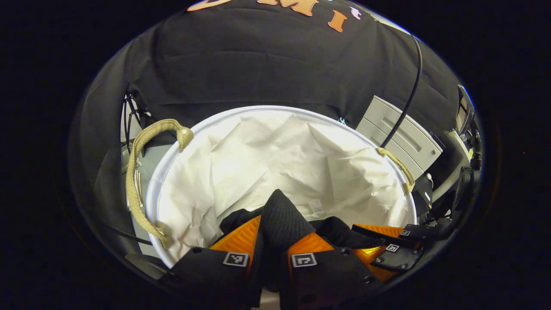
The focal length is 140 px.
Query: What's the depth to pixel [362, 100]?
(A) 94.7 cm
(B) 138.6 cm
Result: A
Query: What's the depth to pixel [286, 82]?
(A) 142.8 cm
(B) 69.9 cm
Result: B
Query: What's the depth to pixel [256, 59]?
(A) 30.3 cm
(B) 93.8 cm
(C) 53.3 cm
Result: C
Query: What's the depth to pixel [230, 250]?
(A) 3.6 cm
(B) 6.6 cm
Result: B
